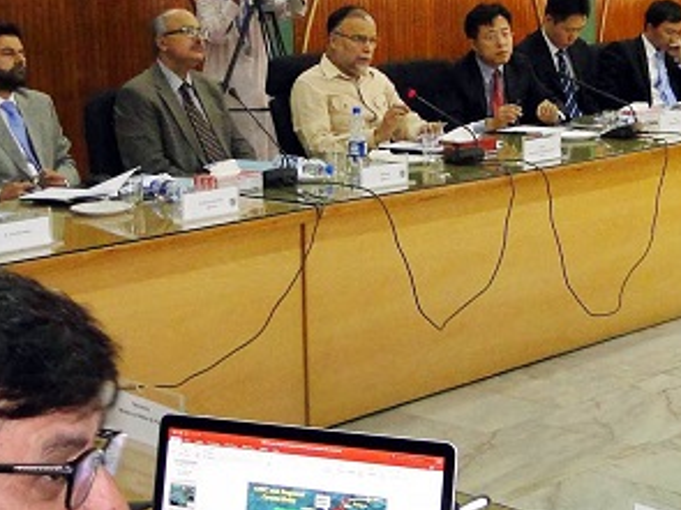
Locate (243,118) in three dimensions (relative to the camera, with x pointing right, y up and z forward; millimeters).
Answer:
(-389, 546, 5492)

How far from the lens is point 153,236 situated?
138 inches

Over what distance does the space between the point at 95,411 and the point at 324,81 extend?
4.12 metres

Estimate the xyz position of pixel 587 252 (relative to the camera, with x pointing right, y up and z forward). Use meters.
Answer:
(0.85, 0.01, 4.75)

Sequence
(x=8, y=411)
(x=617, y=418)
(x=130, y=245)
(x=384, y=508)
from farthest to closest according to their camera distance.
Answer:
(x=617, y=418)
(x=130, y=245)
(x=384, y=508)
(x=8, y=411)

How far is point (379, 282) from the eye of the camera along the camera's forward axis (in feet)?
13.5

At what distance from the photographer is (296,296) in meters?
3.91

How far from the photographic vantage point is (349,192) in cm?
405

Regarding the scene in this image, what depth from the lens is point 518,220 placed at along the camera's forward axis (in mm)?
4488

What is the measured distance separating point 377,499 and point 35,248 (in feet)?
6.64

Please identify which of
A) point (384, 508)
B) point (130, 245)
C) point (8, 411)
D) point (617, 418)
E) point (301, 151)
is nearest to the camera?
point (8, 411)

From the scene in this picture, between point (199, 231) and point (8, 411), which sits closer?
point (8, 411)

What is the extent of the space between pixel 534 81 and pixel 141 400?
4.26 meters

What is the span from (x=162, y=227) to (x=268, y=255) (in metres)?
0.35

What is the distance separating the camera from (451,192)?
4262 mm

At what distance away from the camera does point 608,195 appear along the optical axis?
15.7 feet

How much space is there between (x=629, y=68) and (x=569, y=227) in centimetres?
179

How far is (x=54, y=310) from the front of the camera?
1069 mm

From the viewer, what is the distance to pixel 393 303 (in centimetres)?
417

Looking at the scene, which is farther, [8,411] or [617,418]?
[617,418]

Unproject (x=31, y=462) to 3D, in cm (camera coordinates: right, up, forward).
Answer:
(-23, -15, 103)

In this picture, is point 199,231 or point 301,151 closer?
point 199,231

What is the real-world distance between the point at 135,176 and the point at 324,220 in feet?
2.07
